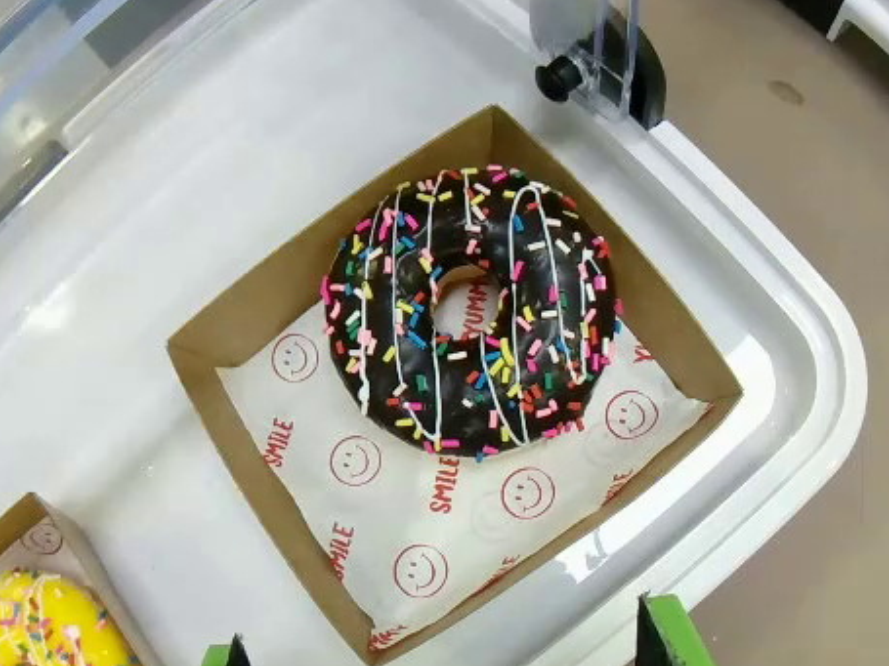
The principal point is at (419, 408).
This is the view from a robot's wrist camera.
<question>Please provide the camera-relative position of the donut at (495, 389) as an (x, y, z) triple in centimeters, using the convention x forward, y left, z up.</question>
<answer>(20.5, -2.2, 0.5)</answer>
